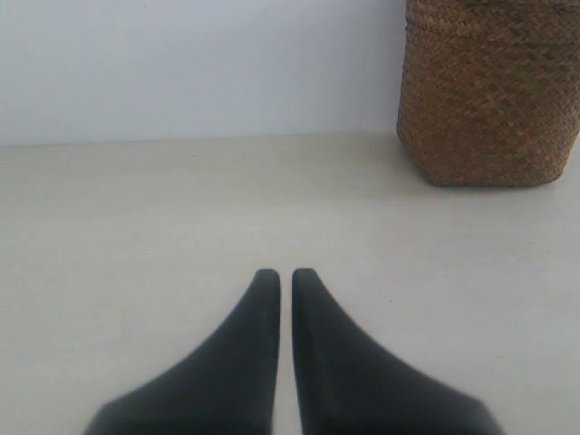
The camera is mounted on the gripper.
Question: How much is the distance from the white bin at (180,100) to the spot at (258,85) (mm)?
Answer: not visible

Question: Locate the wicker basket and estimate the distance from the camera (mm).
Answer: (489,91), 455 millimetres

